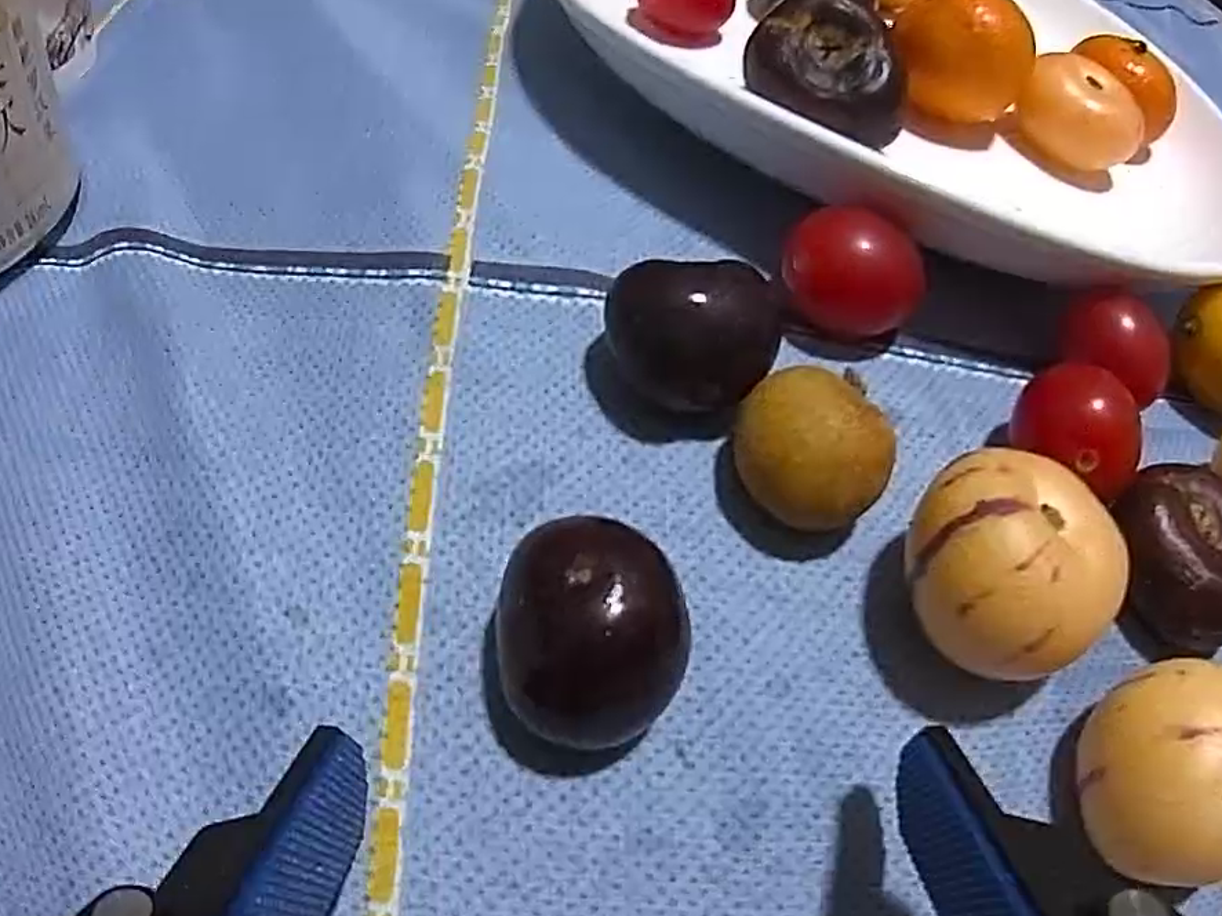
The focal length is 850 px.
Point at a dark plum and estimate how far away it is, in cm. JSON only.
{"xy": [593, 633], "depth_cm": 11.0}
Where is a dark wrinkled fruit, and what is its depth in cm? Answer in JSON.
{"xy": [826, 61], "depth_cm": 18.7}
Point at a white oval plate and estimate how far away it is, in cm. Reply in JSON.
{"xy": [1167, 222], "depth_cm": 22.6}
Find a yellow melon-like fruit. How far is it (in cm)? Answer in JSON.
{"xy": [1185, 771], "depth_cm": 10.7}
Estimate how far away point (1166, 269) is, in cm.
16.1
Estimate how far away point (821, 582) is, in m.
0.148
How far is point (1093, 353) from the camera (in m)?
0.169
